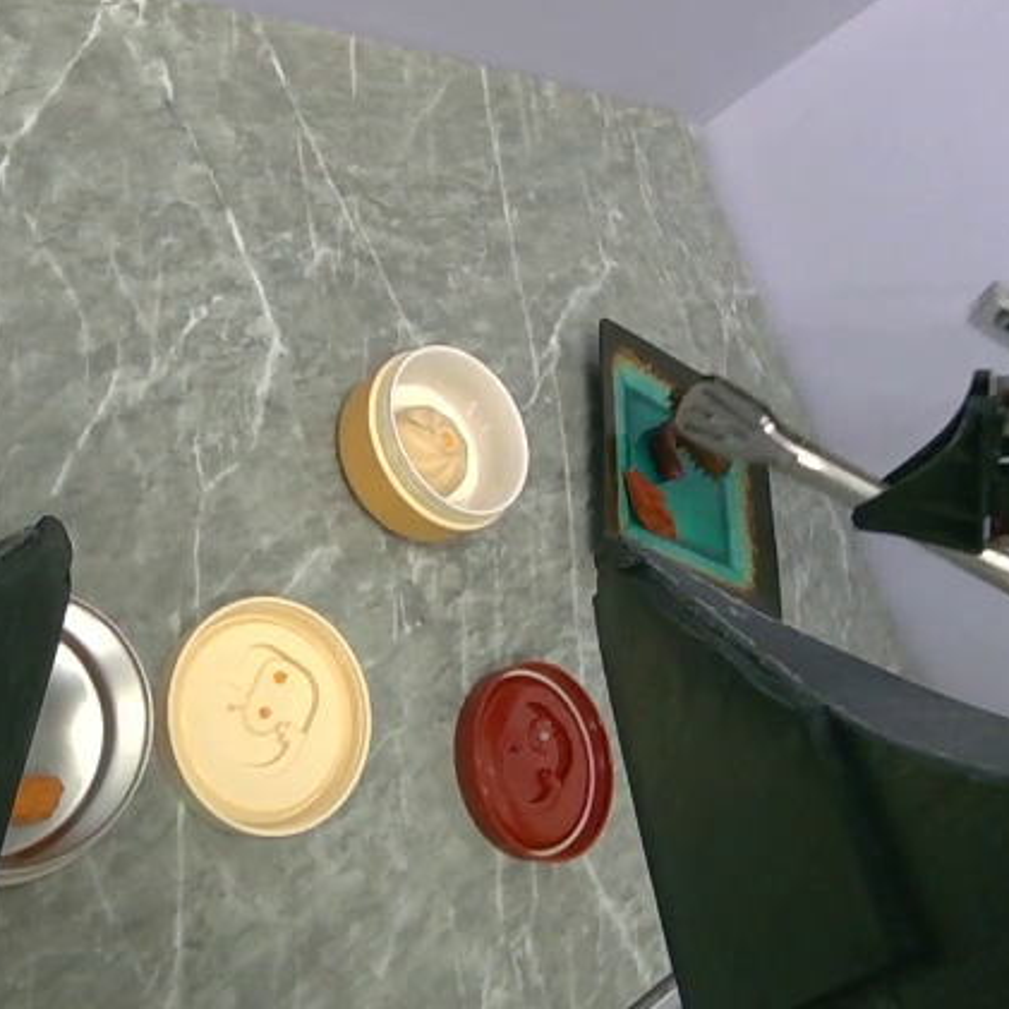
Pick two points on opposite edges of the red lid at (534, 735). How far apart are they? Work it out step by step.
Real size ≈ 11.5 cm
Opposite edges: (534, 662), (534, 859)
Size in the image = 859 − 662 = 197 px
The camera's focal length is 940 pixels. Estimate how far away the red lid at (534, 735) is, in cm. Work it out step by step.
Distance = focal length × real size ÷ size in the image = 940 × 11.5 ÷ 197 = 54.9 cm
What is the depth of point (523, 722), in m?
0.576
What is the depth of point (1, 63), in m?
0.532
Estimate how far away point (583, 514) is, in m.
0.695
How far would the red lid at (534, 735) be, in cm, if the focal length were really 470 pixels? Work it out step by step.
Distance = focal length × real size ÷ size in the image = 470 × 11.5 ÷ 197 = 27.4 cm
